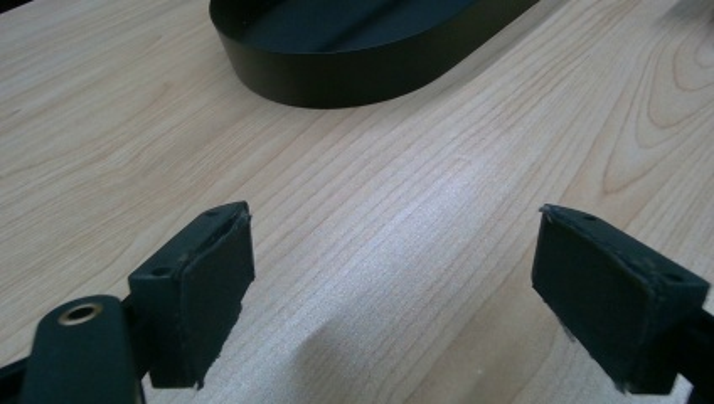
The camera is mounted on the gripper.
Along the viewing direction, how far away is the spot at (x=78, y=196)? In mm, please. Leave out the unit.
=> 174
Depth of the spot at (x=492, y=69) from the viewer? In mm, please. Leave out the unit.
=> 189
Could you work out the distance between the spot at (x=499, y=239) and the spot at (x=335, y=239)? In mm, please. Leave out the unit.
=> 60
